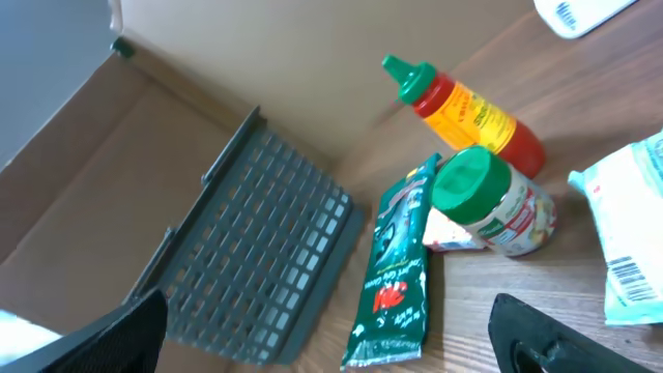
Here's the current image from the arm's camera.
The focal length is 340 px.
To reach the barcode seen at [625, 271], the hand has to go right.
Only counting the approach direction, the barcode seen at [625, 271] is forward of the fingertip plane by 7.9 centimetres.
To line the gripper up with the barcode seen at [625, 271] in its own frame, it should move 16.5 centimetres right and 5.0 centimetres down.
